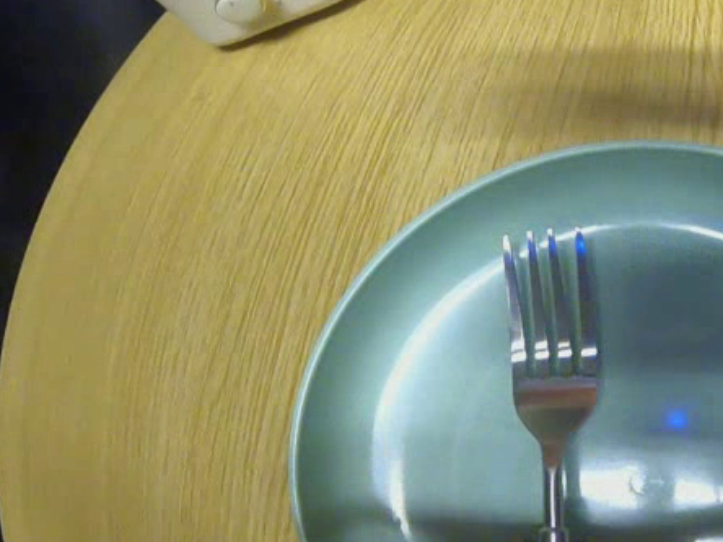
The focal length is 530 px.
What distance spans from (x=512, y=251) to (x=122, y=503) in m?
0.244

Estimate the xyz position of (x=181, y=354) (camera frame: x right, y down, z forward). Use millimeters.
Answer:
(-88, 40, 242)

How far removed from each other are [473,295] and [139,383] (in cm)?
18.0

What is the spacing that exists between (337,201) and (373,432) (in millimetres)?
111

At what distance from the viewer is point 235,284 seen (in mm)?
239

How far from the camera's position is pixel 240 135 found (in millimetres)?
275

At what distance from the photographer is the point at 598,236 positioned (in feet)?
0.517

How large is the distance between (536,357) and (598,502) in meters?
0.056

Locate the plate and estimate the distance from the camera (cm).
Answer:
(414, 378), 17.4 cm

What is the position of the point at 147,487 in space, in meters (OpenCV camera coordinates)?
(-0.118, 0.113, 0.233)

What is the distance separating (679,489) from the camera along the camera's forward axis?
0.125m

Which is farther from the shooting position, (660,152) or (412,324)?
(412,324)

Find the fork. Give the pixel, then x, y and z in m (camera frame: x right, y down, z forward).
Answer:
(551, 355), at (0.056, 0.029, 0.150)

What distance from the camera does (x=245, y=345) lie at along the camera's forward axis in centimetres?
22.5

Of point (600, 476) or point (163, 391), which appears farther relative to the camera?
point (163, 391)

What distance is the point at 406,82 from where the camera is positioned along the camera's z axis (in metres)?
0.239

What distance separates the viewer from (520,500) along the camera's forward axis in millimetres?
147

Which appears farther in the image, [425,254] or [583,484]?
[425,254]

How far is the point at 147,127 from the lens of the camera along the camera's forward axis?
0.324 metres
